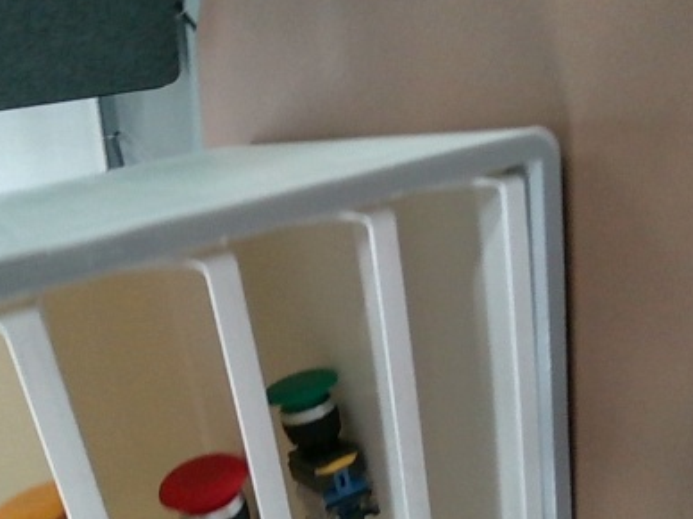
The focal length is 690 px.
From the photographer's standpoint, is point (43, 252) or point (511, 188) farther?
point (511, 188)

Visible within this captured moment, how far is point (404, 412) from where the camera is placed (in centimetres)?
28.7

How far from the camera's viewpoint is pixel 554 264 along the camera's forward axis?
30.9 centimetres

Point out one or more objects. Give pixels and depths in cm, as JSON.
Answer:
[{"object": "drawer fronts", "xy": [250, 489], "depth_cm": 27.9}]

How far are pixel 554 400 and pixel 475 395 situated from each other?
40 mm

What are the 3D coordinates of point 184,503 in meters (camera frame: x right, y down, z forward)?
(-0.067, 0.101, 0.274)

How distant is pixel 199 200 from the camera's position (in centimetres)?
24.7

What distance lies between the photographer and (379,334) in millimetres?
283

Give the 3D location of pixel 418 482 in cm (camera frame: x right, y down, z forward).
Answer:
(3.2, 9.8, 29.7)

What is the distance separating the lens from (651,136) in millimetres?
269

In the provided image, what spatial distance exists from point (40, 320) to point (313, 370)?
0.169 m

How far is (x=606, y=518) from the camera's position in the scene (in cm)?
32.6

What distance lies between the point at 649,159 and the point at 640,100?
2.2cm

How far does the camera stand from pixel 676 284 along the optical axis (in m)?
0.271

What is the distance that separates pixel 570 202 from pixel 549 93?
0.047 m

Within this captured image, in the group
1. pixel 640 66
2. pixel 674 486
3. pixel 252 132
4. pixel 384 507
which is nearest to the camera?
pixel 640 66

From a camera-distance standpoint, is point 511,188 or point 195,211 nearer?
point 195,211

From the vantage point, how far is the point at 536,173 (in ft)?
0.978
